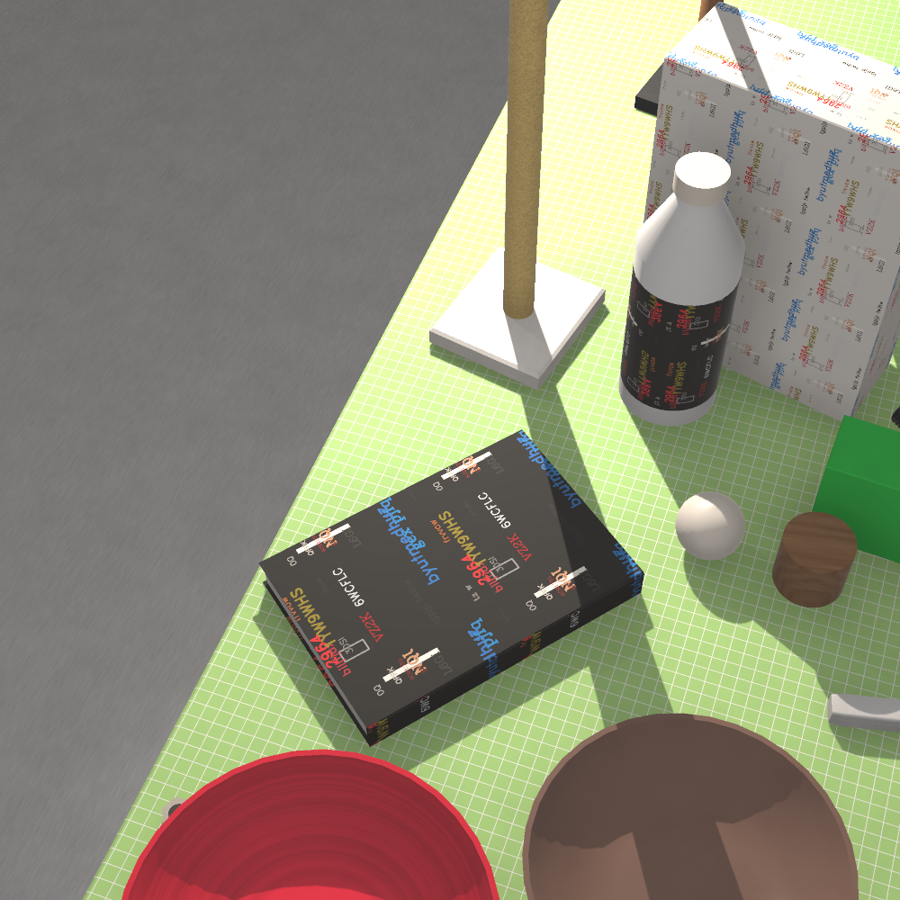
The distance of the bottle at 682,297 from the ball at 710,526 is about 5 inches.
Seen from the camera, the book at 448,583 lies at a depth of 32 inches.
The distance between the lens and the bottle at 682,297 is 32 inches.
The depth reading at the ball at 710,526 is 32 inches.
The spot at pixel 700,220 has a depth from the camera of 31 inches.
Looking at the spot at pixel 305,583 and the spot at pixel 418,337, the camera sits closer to the spot at pixel 305,583.
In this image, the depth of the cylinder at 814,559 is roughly 31 inches.
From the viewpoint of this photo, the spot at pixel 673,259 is 31 inches away.
